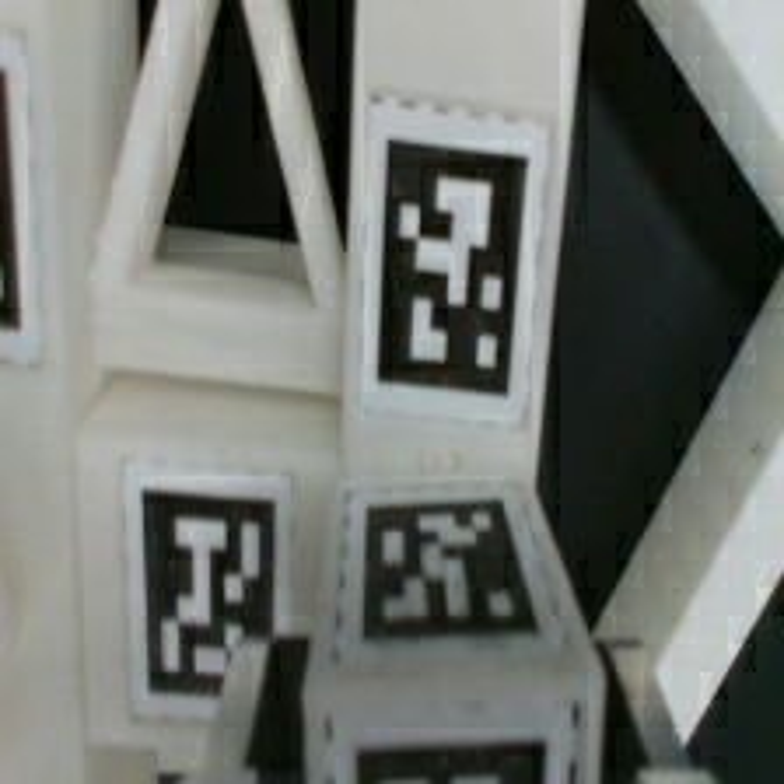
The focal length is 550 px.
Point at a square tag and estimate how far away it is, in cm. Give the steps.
Position in the image: (456, 197)
Opposite edges: (365, 257), (533, 269)
Size in the image = √((533 - 365)² + (269 - 257)²) = 168 px
Actual size ≈ 2.2 cm
Distance = focal length · actual size / size in the image = 550 · 2.2 / 168 = 7.2 cm
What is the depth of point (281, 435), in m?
0.083
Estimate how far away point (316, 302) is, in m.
0.085
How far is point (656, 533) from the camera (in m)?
0.192
